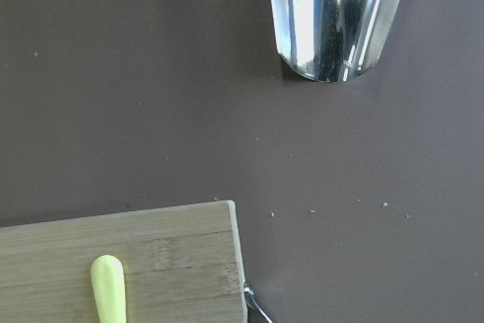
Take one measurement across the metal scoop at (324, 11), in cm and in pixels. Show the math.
Physical span ~ 7.9 cm
Endpoints: (273, 11), (394, 11)
Apparent span = 394 - 273 = 121 px
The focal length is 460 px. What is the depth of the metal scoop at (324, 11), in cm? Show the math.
Distance from the camera = focal length * physical span / apparent span = 460 * 7.9 / 121 = 30.0 cm
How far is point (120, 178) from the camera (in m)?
0.337
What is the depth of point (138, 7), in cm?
33.0
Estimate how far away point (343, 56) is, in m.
0.306
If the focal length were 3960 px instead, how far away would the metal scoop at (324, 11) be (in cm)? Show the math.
Distance from the camera = focal length * physical span / apparent span = 3960 * 7.9 / 121 = 258.5 cm
